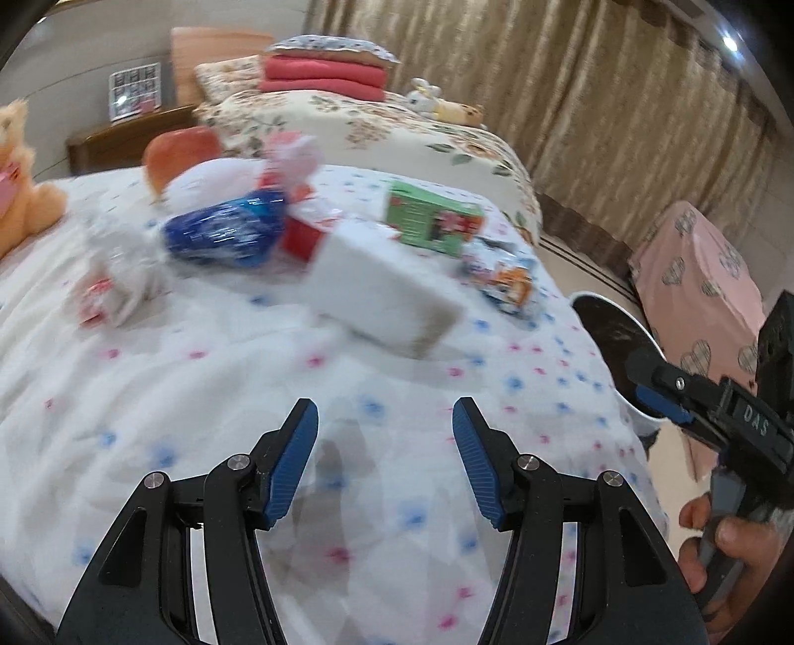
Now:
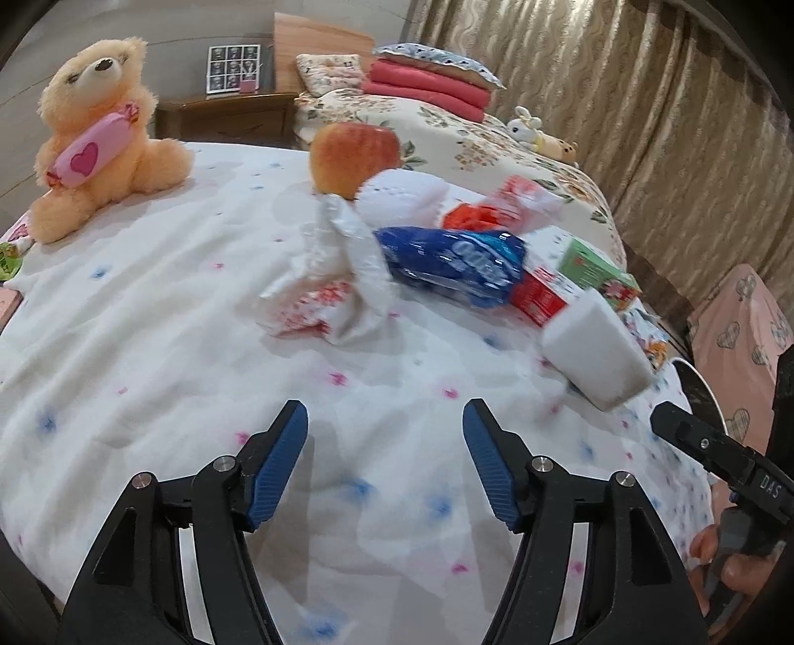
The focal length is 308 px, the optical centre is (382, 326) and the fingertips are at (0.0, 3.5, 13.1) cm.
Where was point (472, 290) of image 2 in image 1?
[233, 254]
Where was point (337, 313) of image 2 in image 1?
[107, 300]
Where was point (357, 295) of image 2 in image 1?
[119, 282]
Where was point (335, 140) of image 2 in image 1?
[153, 152]
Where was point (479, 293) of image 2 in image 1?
[239, 255]
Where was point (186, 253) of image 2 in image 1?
[46, 278]
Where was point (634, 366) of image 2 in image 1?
[425, 296]
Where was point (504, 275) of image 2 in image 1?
[250, 231]
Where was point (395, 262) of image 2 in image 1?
[176, 246]
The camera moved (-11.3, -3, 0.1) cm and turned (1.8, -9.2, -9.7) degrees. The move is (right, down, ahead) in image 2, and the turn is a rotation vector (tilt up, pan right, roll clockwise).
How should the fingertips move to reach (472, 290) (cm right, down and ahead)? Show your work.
Match in image 1: (233, 254)
Lens distortion: too large to triangulate
Depth ≈ 18.5 cm
Right of the camera ≈ 5.6 cm
Down from the camera ≈ -2.2 cm
Offset = (right, down, depth) − fingertips = (5.6, -2.2, 18.5) − (0.0, 3.5, 13.1) = (5.6, -5.7, 5.4) cm
If I closed now, would that point be between the fingertips? no
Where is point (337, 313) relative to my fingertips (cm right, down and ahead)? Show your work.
Match in image 1: (107, 300)
Lens distortion: too large to triangulate
Depth ≈ 14.8 cm
Right of the camera = (x − centre x) × depth / focal length = (337 − 382) × 14.8 / 308 = -2.2 cm
Down from the camera = (y − centre y) × depth / focal length = (313 − 326) × 14.8 / 308 = -0.6 cm
Offset = (right, down, depth) − fingertips = (-2.2, -0.6, 14.8) − (0.0, 3.5, 13.1) = (-2.2, -4.1, 1.7) cm
If I closed now, would that point be between the fingertips? no
